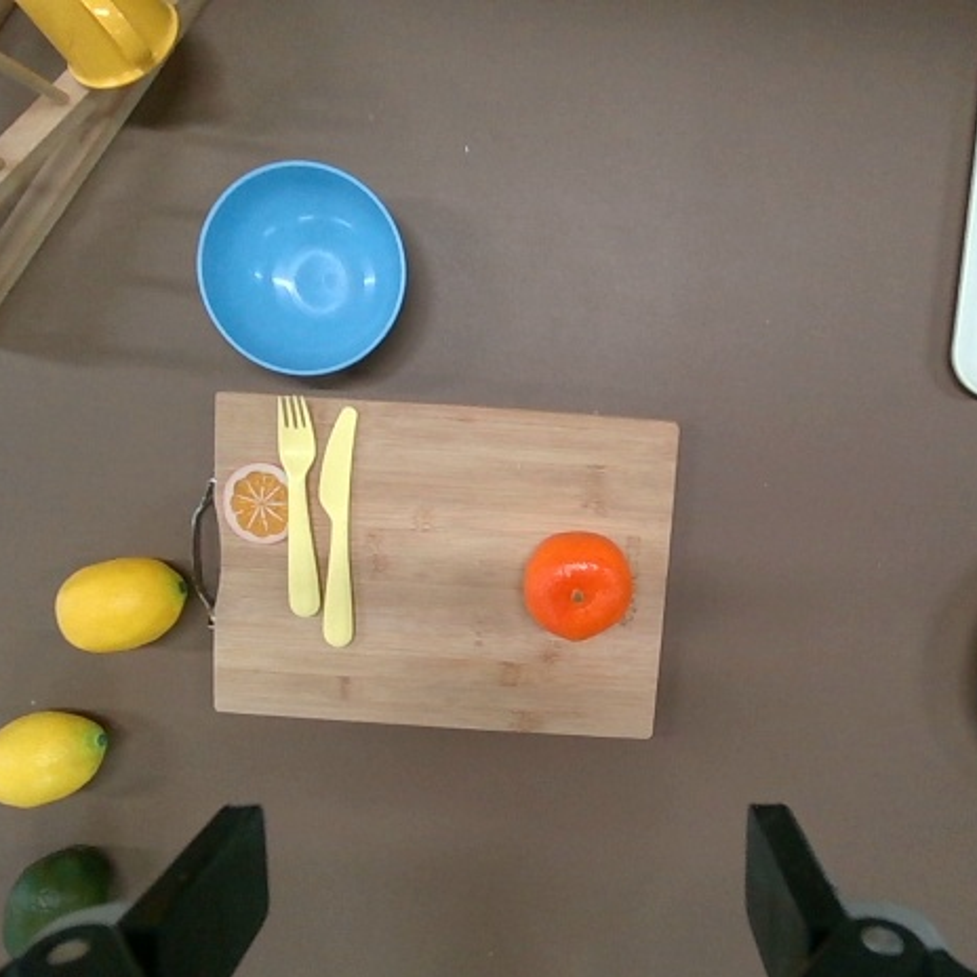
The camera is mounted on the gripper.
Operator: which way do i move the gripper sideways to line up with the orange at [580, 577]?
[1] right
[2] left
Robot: 1
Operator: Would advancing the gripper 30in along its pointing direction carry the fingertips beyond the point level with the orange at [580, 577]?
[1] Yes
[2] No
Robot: 1
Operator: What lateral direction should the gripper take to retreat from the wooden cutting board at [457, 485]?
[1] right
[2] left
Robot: 1
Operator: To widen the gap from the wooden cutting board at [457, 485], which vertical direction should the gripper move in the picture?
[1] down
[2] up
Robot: 1
